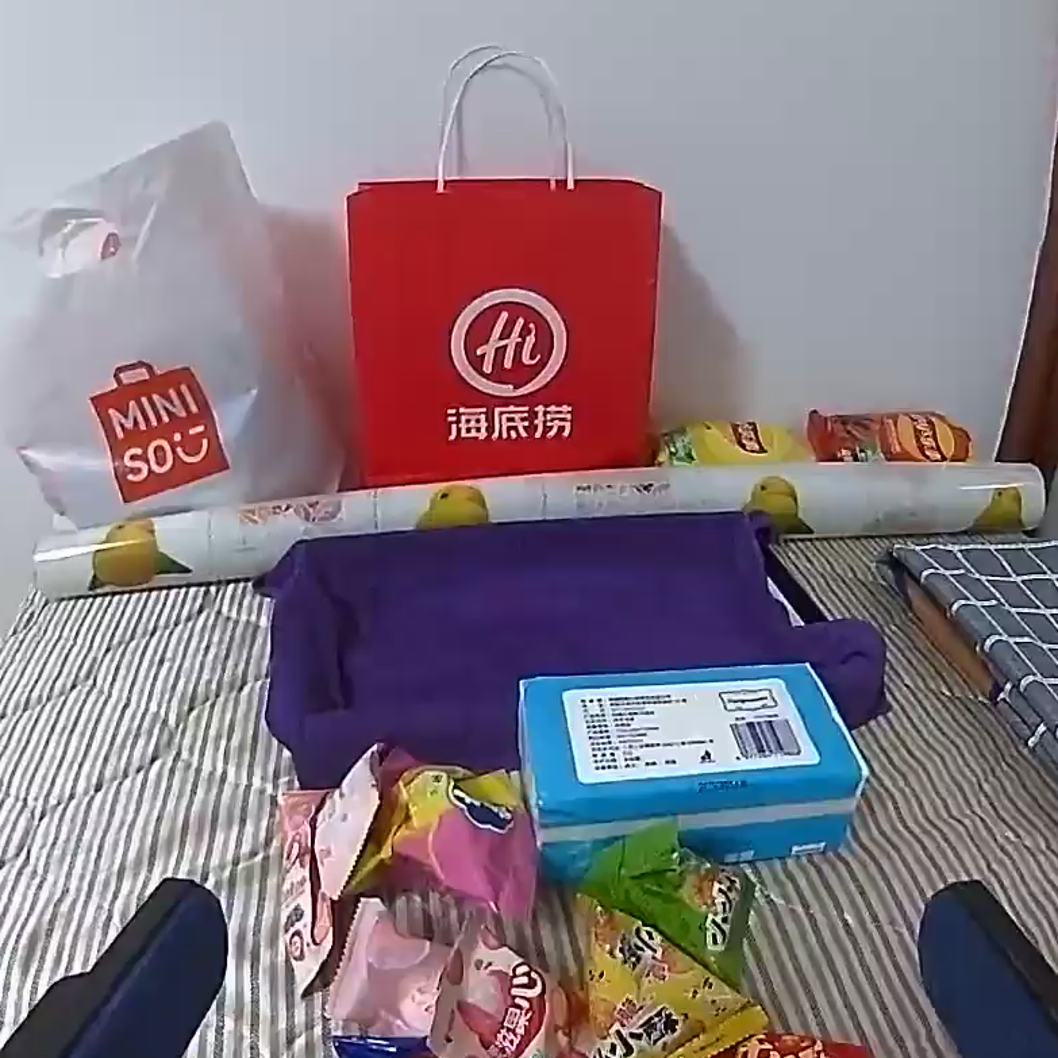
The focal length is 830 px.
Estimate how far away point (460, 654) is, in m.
0.518
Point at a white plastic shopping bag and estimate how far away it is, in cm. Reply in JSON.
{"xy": [127, 323], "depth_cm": 47.6}
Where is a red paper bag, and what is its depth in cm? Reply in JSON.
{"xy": [503, 306], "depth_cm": 56.1}
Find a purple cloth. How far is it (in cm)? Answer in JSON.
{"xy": [412, 641], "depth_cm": 52.8}
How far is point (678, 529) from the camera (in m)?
0.616
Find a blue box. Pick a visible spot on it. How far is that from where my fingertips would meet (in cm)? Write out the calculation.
Where the fingertips would meet: at (571, 856), depth ≈ 13.1 cm
Blue box: at (742, 757), depth ≈ 37.3 cm
Ahead = object depth - fingertip depth = 37.3 - 13.1 = 24.2 cm
Right of the fingertips ≈ 7.8 cm
Down from the fingertips ≈ 1.9 cm
Total distance = sqrt(ahead^2 + right^2 + down^2) = sqrt(24.2^2 + 7.8^2 + 1.9^2) = 25.5 cm
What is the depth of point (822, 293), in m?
0.714
